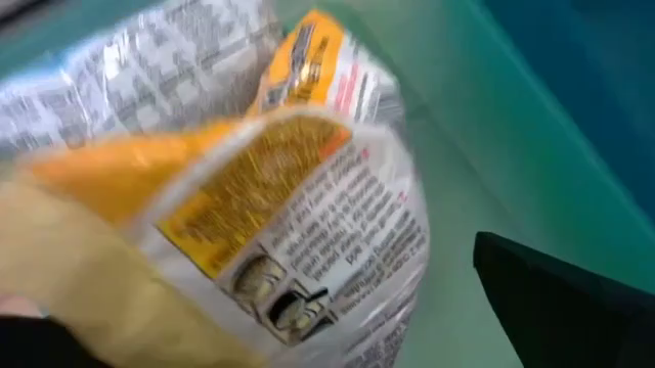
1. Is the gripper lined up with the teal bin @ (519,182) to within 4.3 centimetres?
nope
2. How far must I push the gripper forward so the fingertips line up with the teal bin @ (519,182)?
7.7 centimetres
